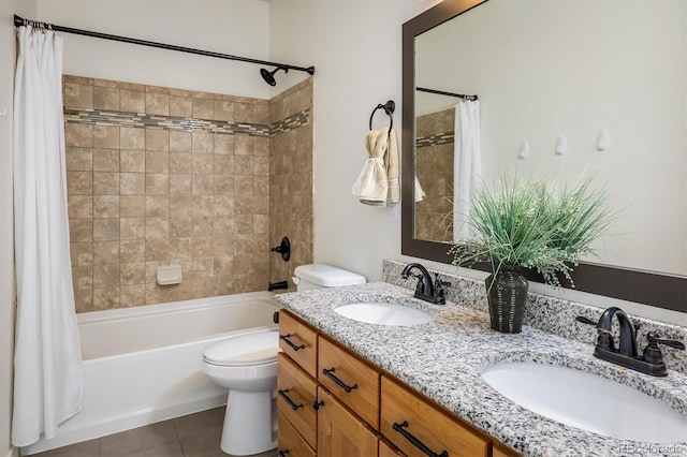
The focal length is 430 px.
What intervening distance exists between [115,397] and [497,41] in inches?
99.7

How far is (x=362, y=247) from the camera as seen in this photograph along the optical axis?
226cm

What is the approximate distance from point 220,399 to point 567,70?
2490mm

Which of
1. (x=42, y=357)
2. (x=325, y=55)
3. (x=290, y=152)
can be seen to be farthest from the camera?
(x=290, y=152)

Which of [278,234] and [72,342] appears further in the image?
[278,234]

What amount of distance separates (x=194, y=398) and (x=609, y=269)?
2.31 m

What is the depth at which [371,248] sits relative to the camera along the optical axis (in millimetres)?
2182

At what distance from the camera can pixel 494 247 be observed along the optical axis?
1226 mm

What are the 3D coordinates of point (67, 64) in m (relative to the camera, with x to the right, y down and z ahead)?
(-1.77, -1.05, 2.74)

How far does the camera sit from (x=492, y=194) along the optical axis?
1.46 metres

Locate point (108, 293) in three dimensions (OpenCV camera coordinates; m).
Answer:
(-1.59, 0.44, 2.90)

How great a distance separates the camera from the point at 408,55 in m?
1.88

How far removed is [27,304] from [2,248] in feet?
1.06

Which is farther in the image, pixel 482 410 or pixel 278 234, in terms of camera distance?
pixel 278 234

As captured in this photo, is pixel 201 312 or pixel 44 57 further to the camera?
pixel 201 312

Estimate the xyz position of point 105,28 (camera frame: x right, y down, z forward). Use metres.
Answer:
(-1.57, -1.32, 2.83)

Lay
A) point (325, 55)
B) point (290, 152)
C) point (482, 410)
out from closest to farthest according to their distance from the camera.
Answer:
1. point (482, 410)
2. point (325, 55)
3. point (290, 152)

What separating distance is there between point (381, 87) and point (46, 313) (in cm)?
197

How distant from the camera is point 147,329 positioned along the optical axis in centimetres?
296

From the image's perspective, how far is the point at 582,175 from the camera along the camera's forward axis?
1.23 m

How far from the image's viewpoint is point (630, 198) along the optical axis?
113 centimetres

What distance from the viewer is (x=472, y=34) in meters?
1.60

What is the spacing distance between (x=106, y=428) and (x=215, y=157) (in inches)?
74.0
